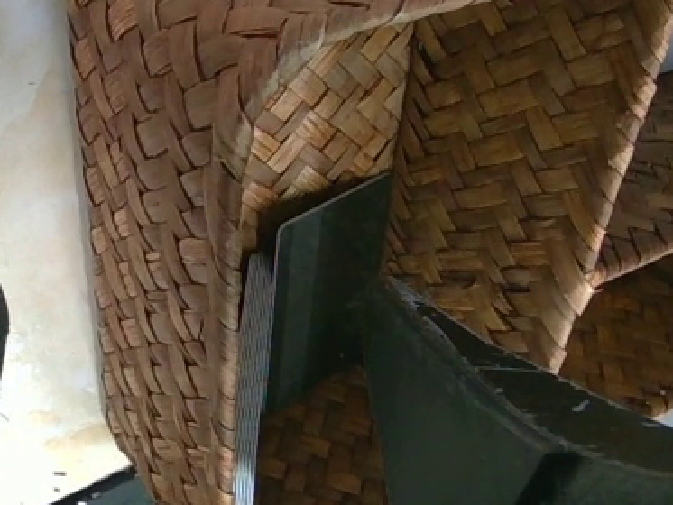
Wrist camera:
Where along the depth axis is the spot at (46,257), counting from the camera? 209 millimetres.
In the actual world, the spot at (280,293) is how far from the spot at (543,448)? 180 millimetres.
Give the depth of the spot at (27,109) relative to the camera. 181 millimetres.
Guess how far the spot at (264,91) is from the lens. 124 millimetres.
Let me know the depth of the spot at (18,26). 168 millimetres.
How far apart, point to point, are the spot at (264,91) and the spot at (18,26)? 80 millimetres.
